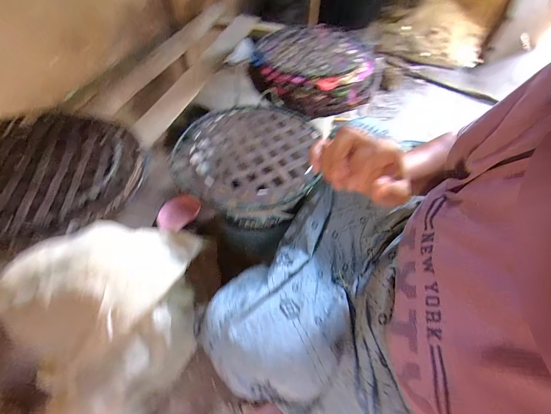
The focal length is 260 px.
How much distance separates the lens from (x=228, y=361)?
41.7cm

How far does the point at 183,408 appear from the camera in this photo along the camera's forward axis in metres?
0.62

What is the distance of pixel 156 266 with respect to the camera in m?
0.49

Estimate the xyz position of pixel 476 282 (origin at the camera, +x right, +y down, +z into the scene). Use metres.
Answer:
(0.172, 0.064, 0.224)

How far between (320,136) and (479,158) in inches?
16.14

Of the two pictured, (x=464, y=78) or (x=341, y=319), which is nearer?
(x=341, y=319)

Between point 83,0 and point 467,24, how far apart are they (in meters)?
2.02

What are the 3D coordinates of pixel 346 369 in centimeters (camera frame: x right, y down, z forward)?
(11.0, 25.3, 41.0)

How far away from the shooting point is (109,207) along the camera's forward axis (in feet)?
1.59

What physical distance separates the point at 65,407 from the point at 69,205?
363mm

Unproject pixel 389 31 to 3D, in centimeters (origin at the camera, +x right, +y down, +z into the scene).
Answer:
(71.0, -109.5, 164.0)

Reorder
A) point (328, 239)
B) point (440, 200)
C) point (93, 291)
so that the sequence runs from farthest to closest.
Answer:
point (328, 239)
point (93, 291)
point (440, 200)

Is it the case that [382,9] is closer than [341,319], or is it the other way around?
[341,319]

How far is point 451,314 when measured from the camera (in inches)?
9.32

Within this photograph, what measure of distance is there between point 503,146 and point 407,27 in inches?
77.52

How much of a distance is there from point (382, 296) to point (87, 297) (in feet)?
1.55

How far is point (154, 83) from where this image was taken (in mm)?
1167

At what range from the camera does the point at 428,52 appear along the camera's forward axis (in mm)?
1631

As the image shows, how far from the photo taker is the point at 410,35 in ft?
5.76

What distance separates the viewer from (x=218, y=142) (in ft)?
2.13

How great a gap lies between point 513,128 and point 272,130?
499 millimetres

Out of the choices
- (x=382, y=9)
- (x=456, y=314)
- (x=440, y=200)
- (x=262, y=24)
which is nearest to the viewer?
(x=456, y=314)

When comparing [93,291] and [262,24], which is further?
[262,24]
